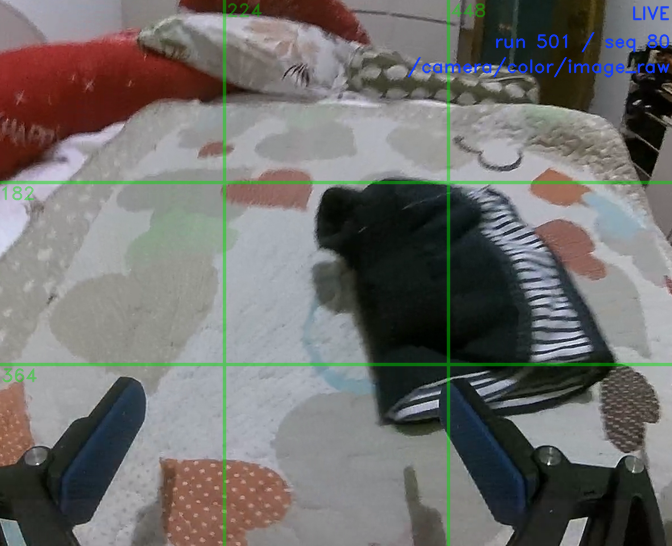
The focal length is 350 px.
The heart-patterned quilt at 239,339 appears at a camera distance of 7.6 inches.
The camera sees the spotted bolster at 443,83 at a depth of 23.7 inches.
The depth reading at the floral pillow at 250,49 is 21.3 inches.
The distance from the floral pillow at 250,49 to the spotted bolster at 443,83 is 14.9 inches.
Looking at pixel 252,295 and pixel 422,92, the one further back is pixel 422,92.
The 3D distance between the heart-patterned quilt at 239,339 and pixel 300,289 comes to 2.1 inches.
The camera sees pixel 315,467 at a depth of 5.5 inches.
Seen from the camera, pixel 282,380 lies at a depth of 6.9 inches.
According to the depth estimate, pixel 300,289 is 8.9 inches from the camera.
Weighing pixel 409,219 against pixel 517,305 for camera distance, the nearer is pixel 517,305.
